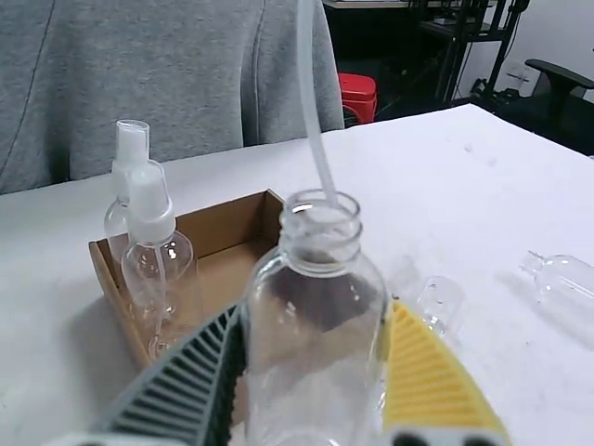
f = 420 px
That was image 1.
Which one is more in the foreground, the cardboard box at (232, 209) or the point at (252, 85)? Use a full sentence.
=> The nearer to the camera, of the cardboard box at (232, 209) and the point at (252, 85), is the cardboard box at (232, 209).
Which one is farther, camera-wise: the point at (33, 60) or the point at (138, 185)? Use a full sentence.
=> Of the point at (33, 60) and the point at (138, 185), the one sitting further away is the point at (33, 60).
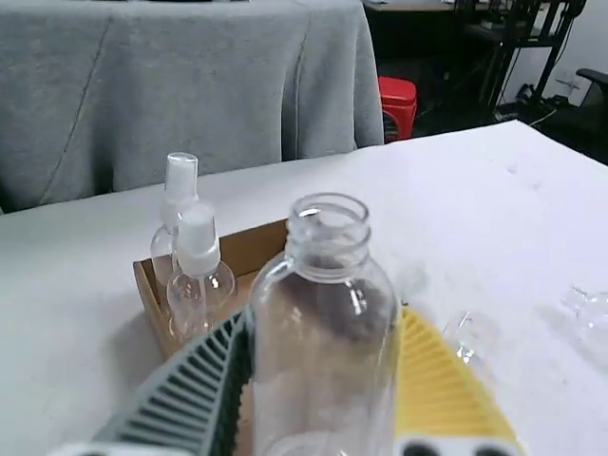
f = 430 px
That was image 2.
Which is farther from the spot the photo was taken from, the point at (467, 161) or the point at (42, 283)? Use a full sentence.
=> Of the point at (467, 161) and the point at (42, 283), the one sitting further away is the point at (467, 161).
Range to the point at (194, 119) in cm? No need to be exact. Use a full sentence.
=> The distance between the lens and the point at (194, 119) is 53 centimeters.
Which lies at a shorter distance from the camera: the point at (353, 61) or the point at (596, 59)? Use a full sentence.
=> In this photo, of the point at (353, 61) and the point at (596, 59), the one closer to the camera is the point at (353, 61).
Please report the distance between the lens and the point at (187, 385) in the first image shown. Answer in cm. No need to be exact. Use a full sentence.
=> Relative to the camera, the point at (187, 385) in the first image shown sits at a depth of 9 centimeters.
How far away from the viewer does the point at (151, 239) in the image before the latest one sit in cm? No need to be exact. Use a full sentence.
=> The estimated depth of the point at (151, 239) in the image before the latest one from the camera is 26 centimeters.
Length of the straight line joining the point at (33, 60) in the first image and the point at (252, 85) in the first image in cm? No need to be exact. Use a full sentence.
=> The point at (33, 60) in the first image and the point at (252, 85) in the first image are 26 centimeters apart.
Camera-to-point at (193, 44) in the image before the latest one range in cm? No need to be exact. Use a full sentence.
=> The point at (193, 44) in the image before the latest one sits 50 centimeters from the camera.
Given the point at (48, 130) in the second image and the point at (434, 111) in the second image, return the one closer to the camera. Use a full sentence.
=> Measured from the camera, the closer of the point at (48, 130) in the second image and the point at (434, 111) in the second image is the point at (48, 130) in the second image.
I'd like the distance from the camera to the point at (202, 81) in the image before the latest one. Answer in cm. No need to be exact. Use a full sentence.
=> The point at (202, 81) in the image before the latest one lies at roughly 53 centimeters from the camera.
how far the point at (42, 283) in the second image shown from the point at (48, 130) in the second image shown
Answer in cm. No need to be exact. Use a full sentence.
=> The distance separating the point at (42, 283) in the second image shown and the point at (48, 130) in the second image shown is roughly 17 centimeters.
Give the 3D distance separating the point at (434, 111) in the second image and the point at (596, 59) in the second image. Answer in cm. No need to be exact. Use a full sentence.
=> Measured point to point, the point at (434, 111) in the second image and the point at (596, 59) in the second image are 81 centimeters apart.
